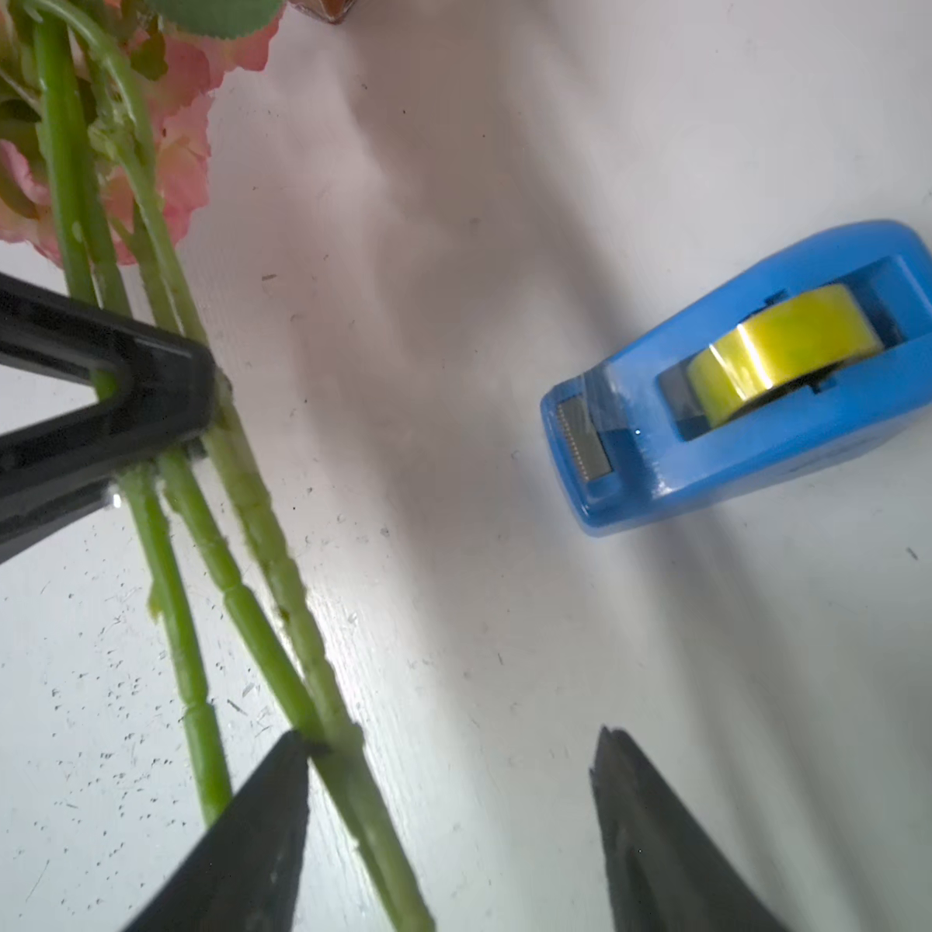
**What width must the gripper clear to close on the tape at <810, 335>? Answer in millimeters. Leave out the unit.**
20

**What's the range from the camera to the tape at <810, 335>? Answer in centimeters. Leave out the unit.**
13.4

